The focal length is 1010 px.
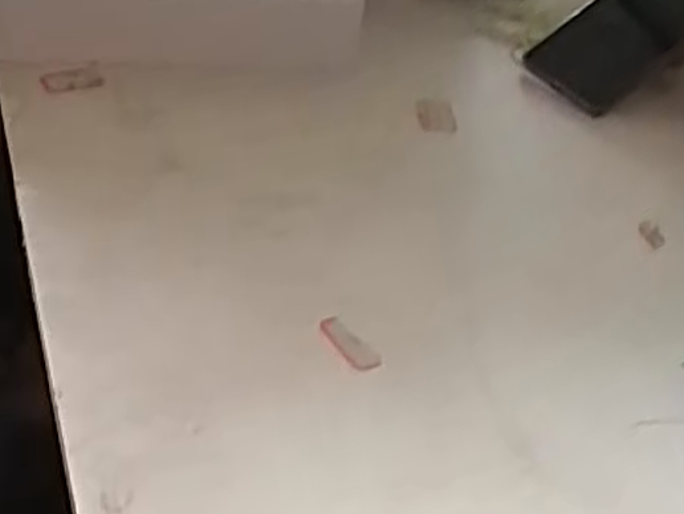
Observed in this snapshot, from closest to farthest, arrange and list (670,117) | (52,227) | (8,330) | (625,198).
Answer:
(52,227) → (625,198) → (670,117) → (8,330)

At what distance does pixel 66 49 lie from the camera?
602 millimetres

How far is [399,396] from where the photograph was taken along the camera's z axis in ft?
1.476

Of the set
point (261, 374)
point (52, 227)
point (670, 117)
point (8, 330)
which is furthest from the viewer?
point (8, 330)

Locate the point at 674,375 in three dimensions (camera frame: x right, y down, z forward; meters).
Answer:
(0.154, 0.055, 0.474)

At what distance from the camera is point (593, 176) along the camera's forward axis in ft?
1.951

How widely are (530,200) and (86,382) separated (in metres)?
0.266

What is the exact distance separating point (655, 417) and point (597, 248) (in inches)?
4.59

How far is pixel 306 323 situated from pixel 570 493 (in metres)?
0.140

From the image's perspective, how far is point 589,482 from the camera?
42.2 cm

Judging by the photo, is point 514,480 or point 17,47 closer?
point 514,480

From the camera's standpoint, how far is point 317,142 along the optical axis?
581 mm

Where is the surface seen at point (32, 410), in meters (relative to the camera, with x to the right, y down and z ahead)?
(-0.318, 0.157, 1.038)

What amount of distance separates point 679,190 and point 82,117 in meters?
0.360

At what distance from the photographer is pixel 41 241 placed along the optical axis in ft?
1.619

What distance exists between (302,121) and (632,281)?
21.0 centimetres

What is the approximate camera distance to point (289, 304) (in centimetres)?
48.5

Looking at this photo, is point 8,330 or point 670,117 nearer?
point 670,117

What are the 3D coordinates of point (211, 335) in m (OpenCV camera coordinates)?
(-0.061, 0.037, 0.472)

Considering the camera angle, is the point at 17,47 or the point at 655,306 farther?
the point at 17,47

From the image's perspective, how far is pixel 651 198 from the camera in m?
0.588

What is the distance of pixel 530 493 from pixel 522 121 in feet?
0.940

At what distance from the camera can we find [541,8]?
0.735m
